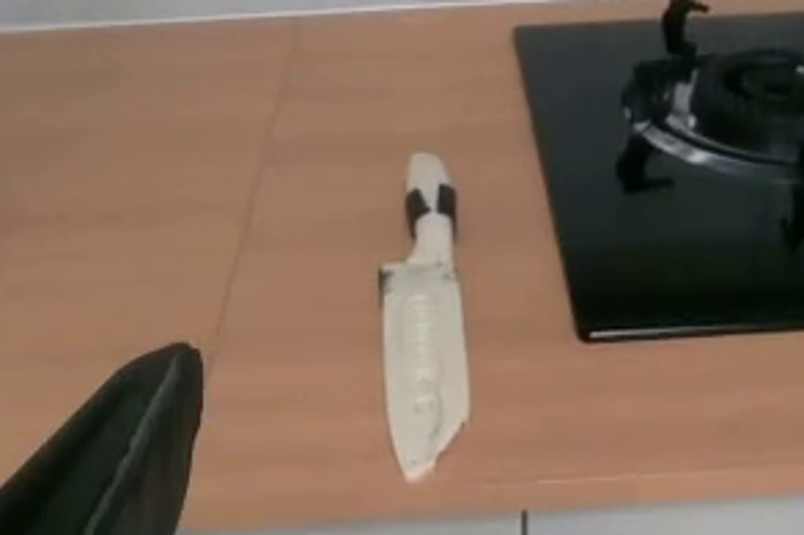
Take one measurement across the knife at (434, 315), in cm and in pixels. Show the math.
Actual span ~ 3.7 cm
Endpoints: (383, 318), (463, 314)
Apparent span = sqrt((463 - 383)**2 + (318 - 314)**2) = 80 px
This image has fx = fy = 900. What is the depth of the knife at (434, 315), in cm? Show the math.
Distance from the camera = focal length * actual span / apparent span = 900 * 3.7 / 80 = 41.6 cm
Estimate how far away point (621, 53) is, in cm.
61.3
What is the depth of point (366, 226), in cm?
47.6
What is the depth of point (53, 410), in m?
0.390
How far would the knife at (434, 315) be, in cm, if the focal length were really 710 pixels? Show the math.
Distance from the camera = focal length * actual span / apparent span = 710 * 3.7 / 80 = 32.8 cm
